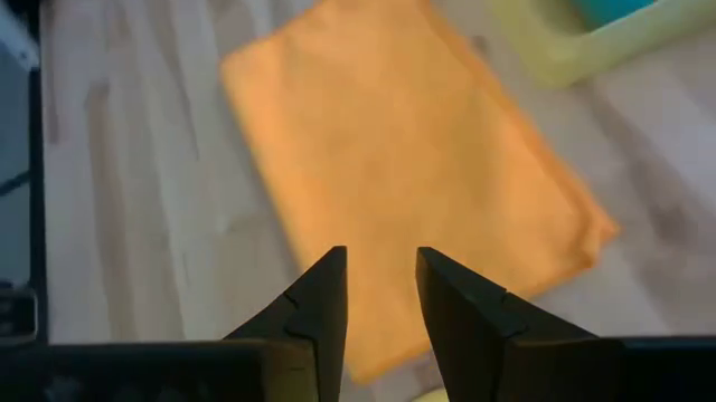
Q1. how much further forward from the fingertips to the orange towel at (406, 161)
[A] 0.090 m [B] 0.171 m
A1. [B]

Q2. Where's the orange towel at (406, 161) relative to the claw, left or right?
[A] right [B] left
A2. [A]

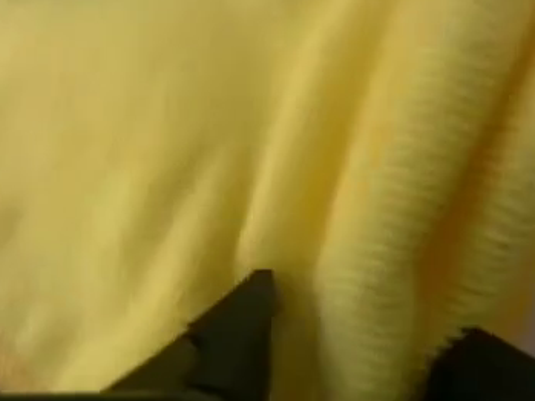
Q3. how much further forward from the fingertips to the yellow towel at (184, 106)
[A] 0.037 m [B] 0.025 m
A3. [A]

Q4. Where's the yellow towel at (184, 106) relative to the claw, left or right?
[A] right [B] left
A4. [B]

